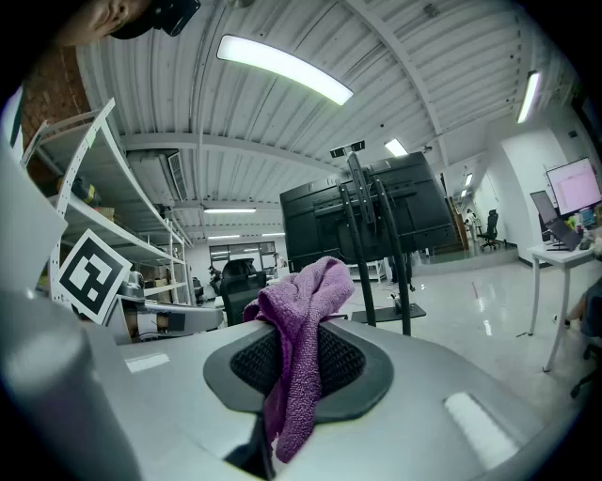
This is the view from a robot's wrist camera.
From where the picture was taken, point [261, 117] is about 1.41 m away.
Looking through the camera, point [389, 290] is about 2.78 m away.
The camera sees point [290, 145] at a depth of 1.98 m.
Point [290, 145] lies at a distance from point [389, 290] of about 3.47 m.
